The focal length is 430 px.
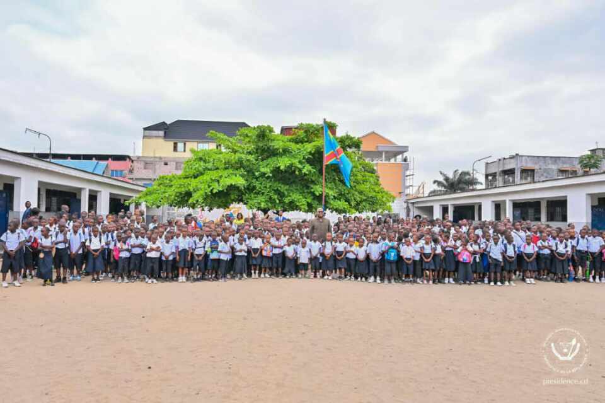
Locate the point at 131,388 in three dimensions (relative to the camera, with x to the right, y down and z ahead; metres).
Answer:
(-1.71, 1.87, 4.28)

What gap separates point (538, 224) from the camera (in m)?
13.0

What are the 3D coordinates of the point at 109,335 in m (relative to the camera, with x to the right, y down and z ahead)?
(-2.68, 1.87, 5.96)

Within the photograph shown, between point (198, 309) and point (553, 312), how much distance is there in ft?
21.1

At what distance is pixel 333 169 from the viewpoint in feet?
60.2

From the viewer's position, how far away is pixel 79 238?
10.6 meters

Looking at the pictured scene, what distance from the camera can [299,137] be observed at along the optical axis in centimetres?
1884

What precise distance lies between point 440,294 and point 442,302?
3.08ft

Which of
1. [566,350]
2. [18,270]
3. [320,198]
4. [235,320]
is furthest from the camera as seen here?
[320,198]

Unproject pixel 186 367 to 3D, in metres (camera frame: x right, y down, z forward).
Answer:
(-1.31, 1.87, 4.83)

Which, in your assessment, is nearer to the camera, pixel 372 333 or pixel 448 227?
pixel 372 333

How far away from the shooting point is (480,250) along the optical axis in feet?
37.4

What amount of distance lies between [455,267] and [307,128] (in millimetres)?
9551

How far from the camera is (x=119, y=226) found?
11.7 m

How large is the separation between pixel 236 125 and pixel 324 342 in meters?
59.6

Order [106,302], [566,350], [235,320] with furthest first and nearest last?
[106,302] → [235,320] → [566,350]

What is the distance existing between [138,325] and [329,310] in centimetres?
320

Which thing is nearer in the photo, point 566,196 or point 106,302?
point 106,302

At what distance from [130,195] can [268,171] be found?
1692cm

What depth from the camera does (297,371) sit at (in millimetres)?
4773

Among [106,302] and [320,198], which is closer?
[106,302]

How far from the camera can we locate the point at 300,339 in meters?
5.91

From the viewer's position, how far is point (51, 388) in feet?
13.9
